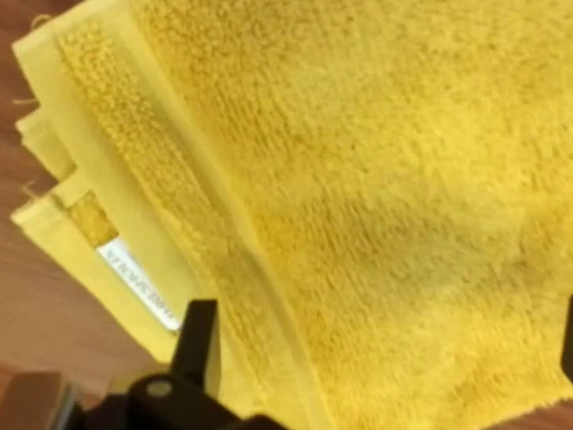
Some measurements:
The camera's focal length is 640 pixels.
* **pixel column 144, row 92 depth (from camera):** 17.4 centimetres
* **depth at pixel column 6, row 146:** 21.3 centimetres
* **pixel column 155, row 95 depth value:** 17.4 centimetres
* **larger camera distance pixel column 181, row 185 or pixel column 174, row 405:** Pixel column 181, row 185
